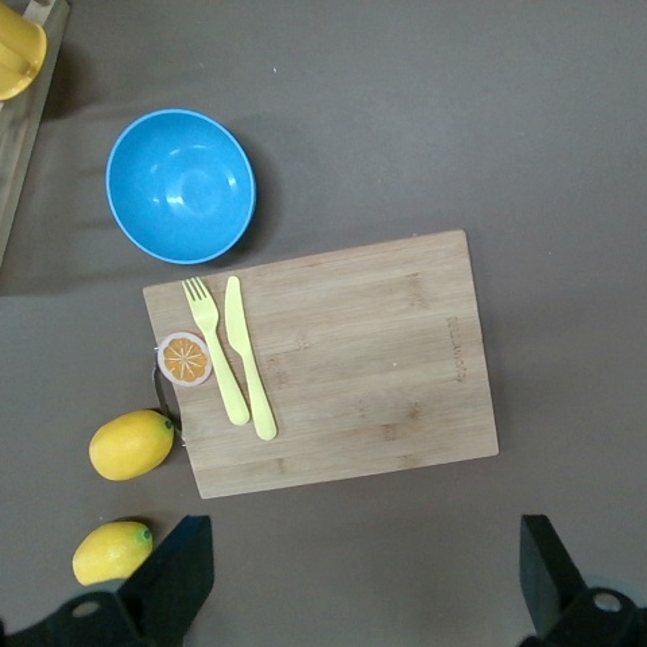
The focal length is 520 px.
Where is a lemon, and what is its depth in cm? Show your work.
Position in the image: (131, 444)
Opposite edges: (119, 417), (146, 471)
Apparent size = √((146 - 119)² + (471 - 417)²) = 60 px
Actual size ≈ 6.2 cm
Distance = focal length × actual size / apparent size = 520 × 6.2 / 60 = 53.7 cm
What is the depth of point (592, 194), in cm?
50.7
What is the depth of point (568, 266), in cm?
52.1
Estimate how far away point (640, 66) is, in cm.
48.4
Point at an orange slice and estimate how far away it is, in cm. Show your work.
Position in the image: (182, 353)
Opposite edges: (184, 332), (184, 386)
Apparent size = 386 - 332 = 54 px
Actual size ≈ 5.7 cm
Distance = focal length × actual size / apparent size = 520 × 5.7 / 54 = 54.9 cm
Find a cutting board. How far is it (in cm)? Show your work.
Position in the image: (364, 333)
Opposite edges: (175, 390), (481, 342)
Apparent size = √((481 - 175)² + (390 - 342)²) = 310 px
Actual size ≈ 32.1 cm
Distance = focal length × actual size / apparent size = 520 × 32.1 / 310 = 53.8 cm
